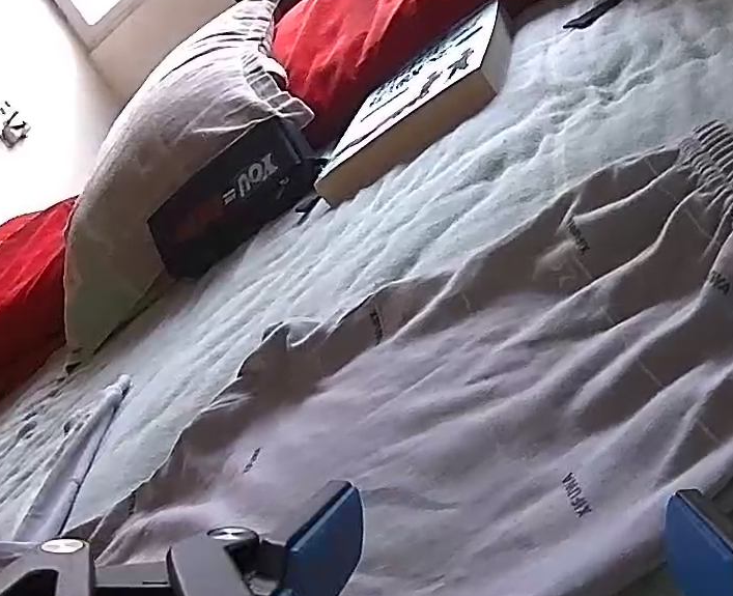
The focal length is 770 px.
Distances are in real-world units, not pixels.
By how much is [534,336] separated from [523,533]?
3.33 inches

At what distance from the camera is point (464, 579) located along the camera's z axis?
0.686 feet

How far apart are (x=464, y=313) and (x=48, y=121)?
8.317 feet

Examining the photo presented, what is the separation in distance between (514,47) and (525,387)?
0.515 metres

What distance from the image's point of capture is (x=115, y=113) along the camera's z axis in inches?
111.15

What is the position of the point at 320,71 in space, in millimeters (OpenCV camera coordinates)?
(-64, -284, 946)

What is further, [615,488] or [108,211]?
[108,211]

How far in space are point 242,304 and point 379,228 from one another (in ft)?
0.516

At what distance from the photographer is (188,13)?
2.612m

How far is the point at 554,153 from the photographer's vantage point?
406 mm

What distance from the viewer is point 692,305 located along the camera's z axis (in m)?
0.220

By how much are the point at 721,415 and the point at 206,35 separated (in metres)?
1.156

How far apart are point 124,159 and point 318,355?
670 millimetres

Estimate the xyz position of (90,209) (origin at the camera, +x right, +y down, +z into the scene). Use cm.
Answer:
(-36.3, -11.4, 96.3)

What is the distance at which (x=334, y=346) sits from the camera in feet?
1.221

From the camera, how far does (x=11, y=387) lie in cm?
119.3

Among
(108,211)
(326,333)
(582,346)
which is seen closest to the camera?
(582,346)

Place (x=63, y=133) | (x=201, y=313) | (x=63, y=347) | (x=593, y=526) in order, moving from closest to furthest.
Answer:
(x=593, y=526)
(x=201, y=313)
(x=63, y=347)
(x=63, y=133)

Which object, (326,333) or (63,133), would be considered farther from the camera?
(63,133)

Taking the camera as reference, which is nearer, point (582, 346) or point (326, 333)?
point (582, 346)

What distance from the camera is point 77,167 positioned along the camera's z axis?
2.520 metres

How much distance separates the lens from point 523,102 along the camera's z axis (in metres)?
0.523

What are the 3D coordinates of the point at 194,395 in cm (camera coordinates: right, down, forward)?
(-11.4, 6.2, 49.9)
